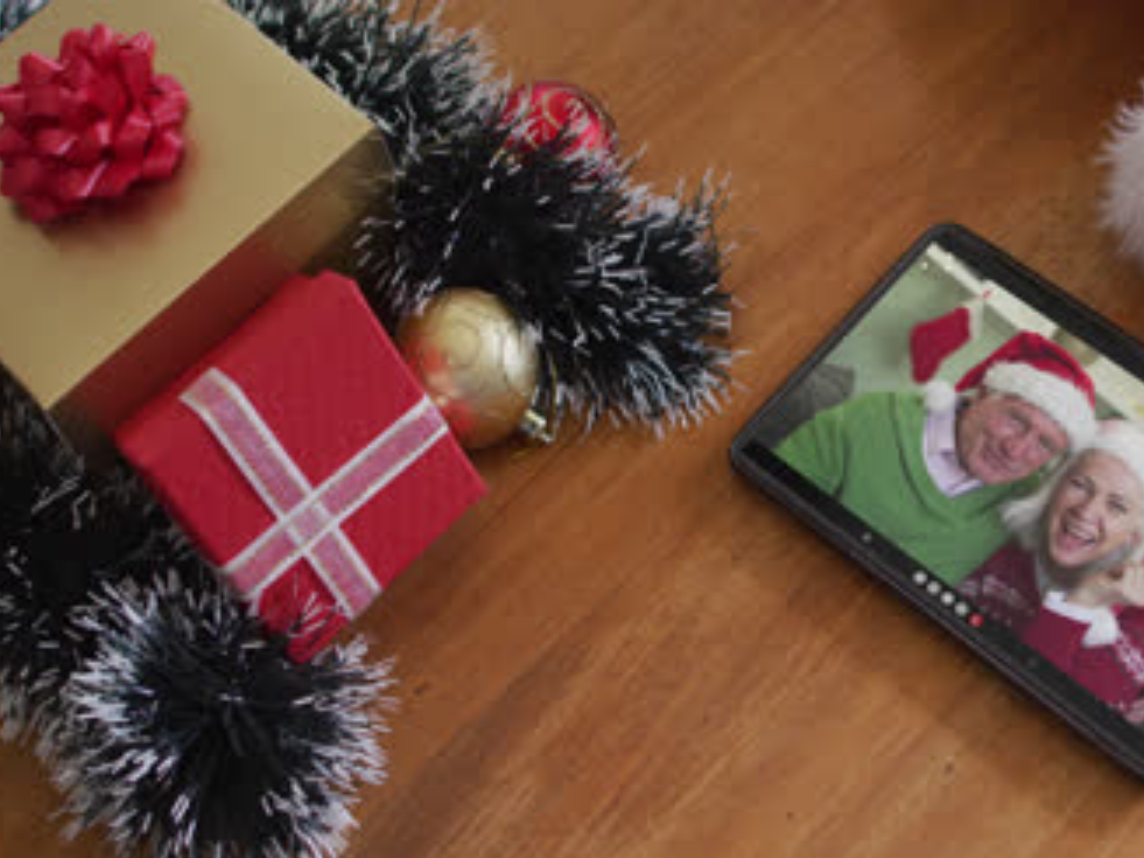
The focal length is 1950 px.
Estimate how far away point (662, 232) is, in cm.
83.1
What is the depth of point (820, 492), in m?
0.822
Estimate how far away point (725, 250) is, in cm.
86.5
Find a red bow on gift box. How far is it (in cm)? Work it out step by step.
Pixel: (85, 124)
Edge pixels: (1, 183), (166, 75)
Span in pixels = sqrt((166 - 1)**2 + (183 - 75)**2) = 197 px
Actual span ~ 7.6 cm
Depth = focal length * actual span / span in pixels = 1950 * 7.6 / 197 = 75.2 cm
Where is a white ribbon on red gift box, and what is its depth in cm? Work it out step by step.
Pixel: (306, 499)
Edge pixels: (187, 390), (379, 583)
Span in pixels = sqrt((379 - 187)**2 + (583 - 390)**2) = 272 px
Actual span ~ 10.8 cm
Depth = focal length * actual span / span in pixels = 1950 * 10.8 / 272 = 77.4 cm
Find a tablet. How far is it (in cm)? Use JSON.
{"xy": [1054, 499], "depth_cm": 81.2}
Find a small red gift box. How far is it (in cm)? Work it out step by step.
Pixel: (306, 460)
Edge pixels: (260, 309), (351, 618)
Span in pixels = sqrt((351 - 260)**2 + (618 - 309)**2) = 322 px
Actual span ~ 12.7 cm
Depth = focal length * actual span / span in pixels = 1950 * 12.7 / 322 = 76.9 cm
